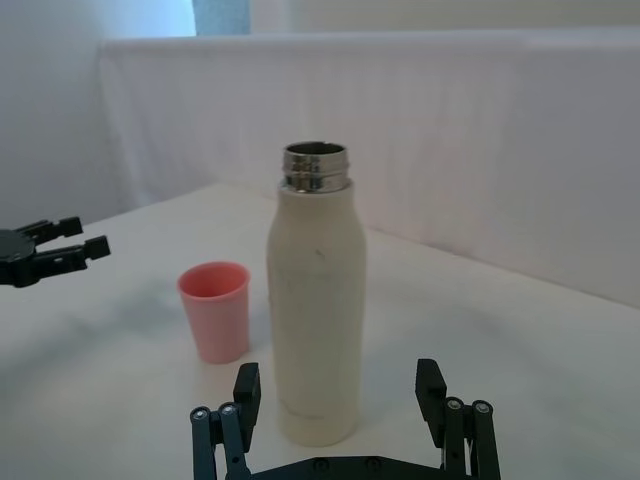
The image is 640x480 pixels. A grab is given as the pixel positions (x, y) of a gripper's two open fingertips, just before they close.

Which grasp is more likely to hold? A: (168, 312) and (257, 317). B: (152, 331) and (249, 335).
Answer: A

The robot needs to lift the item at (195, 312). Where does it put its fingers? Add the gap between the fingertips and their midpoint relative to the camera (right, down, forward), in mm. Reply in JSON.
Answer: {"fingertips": [[169, 311], [262, 296]], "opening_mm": 88, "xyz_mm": [-102, 56, 382]}

